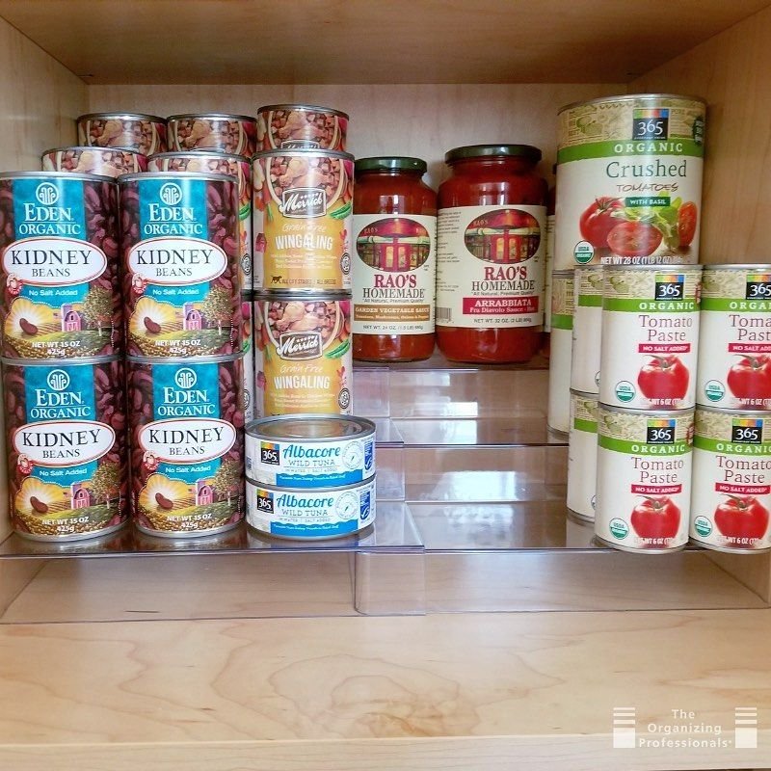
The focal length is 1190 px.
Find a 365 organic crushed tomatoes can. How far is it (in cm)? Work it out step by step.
Position in the image: (630, 180)
Edge pixels: (609, 261), (651, 93)
Size in pixels = √((651 − 609)² + (261 − 93)²) = 173 px
Actual size ≈ 12.3 cm
Distance from the camera = focal length × actual size / size in pixels = 1190 × 12.3 / 173 = 84.6 cm
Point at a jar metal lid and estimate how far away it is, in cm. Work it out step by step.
Position in the image: (493, 152)
Edge pixels: (444, 153), (540, 151)
Size in pixels = √((540 − 444)² + (153 − 151)²) = 96 px
Actual size ≈ 7.4 cm
Distance from the camera = focal length × actual size / size in pixels = 1190 × 7.4 / 96 = 91.7 cm
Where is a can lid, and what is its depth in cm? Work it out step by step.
Position in the image: (310, 427)
Edge pixels: (246, 428), (374, 426)
Size in pixels = √((374 − 246)² + (428 − 426)²) = 128 px
Actual size ≈ 9.0 cm
Distance from the camera = focal length × actual size / size in pixels = 1190 × 9.0 / 128 = 83.7 cm
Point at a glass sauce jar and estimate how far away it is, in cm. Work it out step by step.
Position in the image: (491, 254)
Edge pixels: (487, 362), (494, 145)
Size in pixels = √((494 − 487)² + (362 − 145)²) = 217 px
Actual size ≈ 17.0 cm
Distance from the camera = focal length × actual size / size in pixels = 1190 × 17.0 / 217 = 93.2 cm
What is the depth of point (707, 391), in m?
0.779
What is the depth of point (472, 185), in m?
0.928
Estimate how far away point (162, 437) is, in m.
0.796
